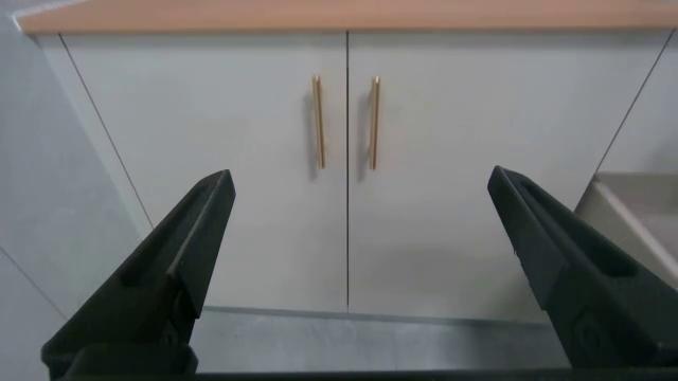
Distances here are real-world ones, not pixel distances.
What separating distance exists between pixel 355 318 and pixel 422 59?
69.8cm

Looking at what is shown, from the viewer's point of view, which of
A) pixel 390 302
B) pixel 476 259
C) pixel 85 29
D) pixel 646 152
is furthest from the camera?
pixel 390 302

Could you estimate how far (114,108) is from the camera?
534mm

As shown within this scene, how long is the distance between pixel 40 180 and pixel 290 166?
36.7 cm

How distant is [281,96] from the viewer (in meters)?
0.501

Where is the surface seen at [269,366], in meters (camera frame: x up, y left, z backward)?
(-0.422, 0.162, -0.839)

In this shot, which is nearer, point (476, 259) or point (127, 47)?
point (127, 47)

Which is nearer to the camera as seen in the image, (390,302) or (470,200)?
(470,200)

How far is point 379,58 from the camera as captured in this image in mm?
457

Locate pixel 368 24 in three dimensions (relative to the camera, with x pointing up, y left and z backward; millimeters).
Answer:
(209, -40, -422)

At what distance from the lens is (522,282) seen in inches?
28.45

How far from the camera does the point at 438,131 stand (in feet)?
1.706

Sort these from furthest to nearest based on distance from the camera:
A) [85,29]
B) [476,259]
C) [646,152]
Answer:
[476,259], [646,152], [85,29]

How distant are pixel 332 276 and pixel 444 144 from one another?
38.3 cm

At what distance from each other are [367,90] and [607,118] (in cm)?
35.0

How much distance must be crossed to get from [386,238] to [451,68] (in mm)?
337

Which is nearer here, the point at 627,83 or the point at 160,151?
the point at 627,83

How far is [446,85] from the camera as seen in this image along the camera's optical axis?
474 millimetres

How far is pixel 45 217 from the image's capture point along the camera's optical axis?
0.512 m

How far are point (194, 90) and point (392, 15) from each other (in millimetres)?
298

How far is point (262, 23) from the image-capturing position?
431 millimetres

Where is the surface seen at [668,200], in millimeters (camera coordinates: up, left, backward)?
(-10, -563, -569)

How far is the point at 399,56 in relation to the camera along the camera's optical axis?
45.4 centimetres
